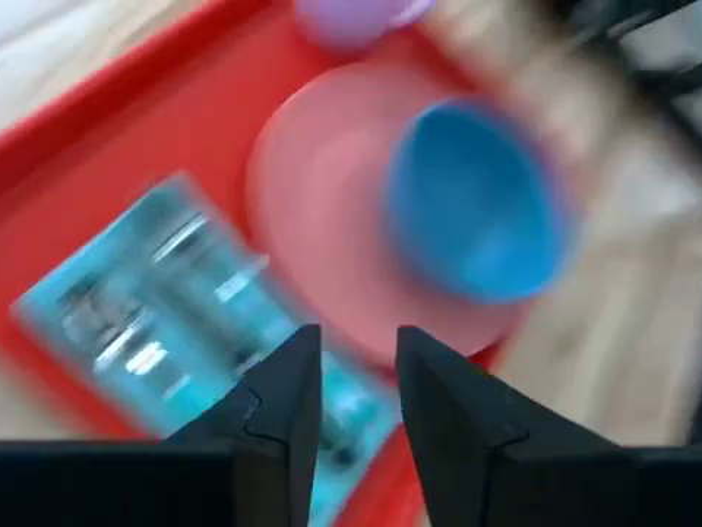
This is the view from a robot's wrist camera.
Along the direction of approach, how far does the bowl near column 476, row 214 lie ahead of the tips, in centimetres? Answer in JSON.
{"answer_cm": 28.2}

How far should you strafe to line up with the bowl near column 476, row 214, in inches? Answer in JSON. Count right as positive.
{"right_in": 4.5}

